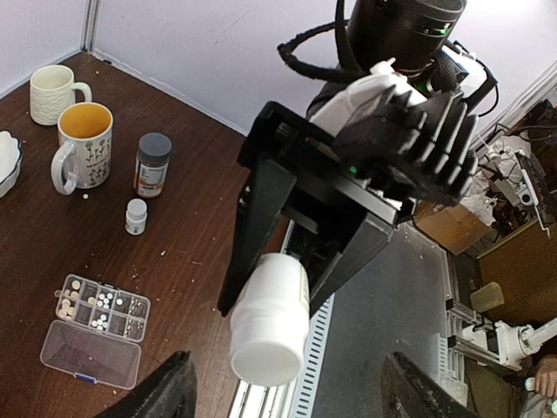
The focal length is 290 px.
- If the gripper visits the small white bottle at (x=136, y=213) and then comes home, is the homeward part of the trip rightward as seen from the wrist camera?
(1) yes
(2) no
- 1
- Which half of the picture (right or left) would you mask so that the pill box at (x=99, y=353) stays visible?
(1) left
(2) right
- 2
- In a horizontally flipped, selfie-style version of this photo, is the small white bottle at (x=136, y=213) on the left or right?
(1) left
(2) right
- 2
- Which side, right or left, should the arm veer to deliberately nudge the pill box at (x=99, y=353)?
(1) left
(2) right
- 1
